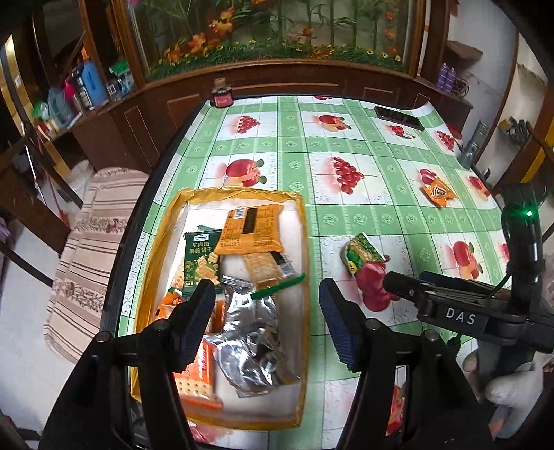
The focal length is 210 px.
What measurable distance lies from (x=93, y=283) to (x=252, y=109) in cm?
69.5

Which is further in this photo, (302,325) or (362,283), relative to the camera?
(362,283)

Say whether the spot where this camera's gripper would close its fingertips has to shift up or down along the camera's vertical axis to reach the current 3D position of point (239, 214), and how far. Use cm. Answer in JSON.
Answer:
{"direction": "up", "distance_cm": 5.3}

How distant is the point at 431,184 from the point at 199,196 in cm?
42.8

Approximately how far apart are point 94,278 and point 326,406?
0.671 meters

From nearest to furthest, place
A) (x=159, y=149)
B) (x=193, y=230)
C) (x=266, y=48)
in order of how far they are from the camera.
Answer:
(x=193, y=230) < (x=266, y=48) < (x=159, y=149)

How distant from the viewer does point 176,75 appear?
96.6 cm

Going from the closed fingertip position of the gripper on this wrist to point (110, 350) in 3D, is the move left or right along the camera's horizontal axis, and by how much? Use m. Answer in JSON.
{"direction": "left", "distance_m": 0.061}

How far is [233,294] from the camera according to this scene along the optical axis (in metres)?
0.231

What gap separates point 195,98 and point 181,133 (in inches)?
35.13

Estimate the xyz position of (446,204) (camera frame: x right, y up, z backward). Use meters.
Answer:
(0.339, 0.043, -0.296)

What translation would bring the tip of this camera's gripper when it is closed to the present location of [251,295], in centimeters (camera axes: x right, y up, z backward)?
(-1.5, -3.4, -7.7)

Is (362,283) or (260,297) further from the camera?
(362,283)

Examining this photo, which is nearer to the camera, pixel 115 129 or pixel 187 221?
pixel 187 221

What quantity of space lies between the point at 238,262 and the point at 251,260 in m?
0.046

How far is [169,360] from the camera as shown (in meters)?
0.061

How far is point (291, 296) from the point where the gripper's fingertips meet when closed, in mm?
132

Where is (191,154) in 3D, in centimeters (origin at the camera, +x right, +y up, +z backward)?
(-16.3, 15.9, -42.5)

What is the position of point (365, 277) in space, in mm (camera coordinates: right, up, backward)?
(132, -66, -258)

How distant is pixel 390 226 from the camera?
298 mm

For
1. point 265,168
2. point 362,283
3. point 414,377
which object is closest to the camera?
point 414,377

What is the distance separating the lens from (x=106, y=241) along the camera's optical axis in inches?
21.70

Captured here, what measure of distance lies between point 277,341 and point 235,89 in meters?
1.310

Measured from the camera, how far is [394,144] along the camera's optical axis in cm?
42.0

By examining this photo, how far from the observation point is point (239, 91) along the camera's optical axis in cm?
109.7

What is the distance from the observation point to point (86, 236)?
1.824 ft

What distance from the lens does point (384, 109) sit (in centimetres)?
51.5
